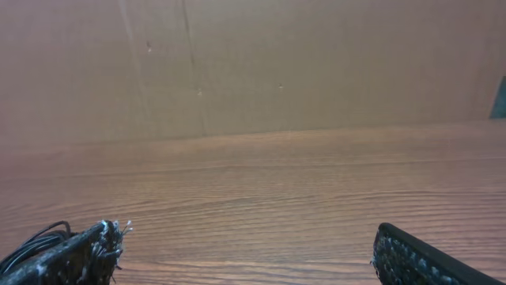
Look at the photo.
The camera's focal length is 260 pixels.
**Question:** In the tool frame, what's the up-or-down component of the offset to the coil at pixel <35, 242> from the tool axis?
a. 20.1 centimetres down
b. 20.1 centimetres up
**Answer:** a.

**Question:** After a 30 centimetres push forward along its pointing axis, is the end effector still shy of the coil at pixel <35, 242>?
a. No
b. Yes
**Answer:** a.

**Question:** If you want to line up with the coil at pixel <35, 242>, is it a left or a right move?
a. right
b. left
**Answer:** b.

